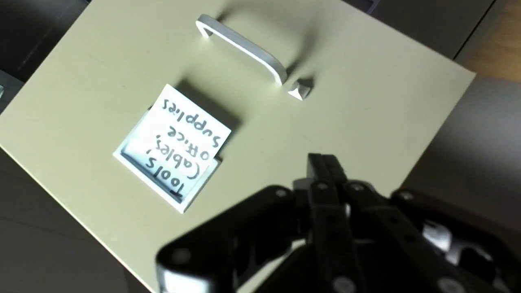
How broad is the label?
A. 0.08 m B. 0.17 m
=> A. 0.08 m
